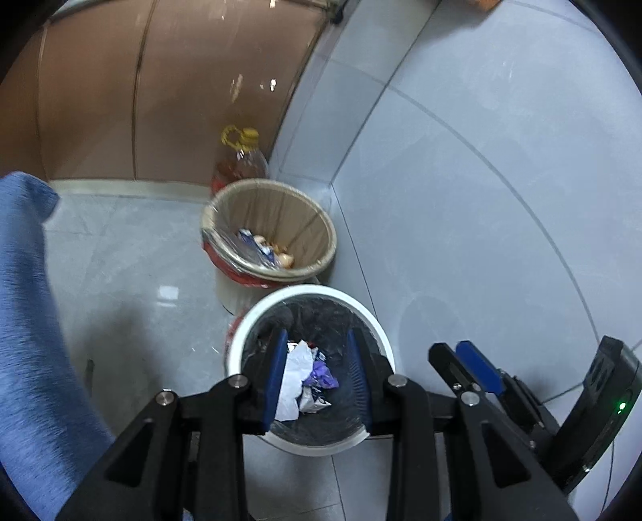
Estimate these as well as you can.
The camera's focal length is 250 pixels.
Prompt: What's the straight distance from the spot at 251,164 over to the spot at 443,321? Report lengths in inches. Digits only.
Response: 23.2

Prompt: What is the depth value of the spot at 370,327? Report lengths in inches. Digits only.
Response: 14.8

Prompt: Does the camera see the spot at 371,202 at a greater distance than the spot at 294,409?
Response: yes

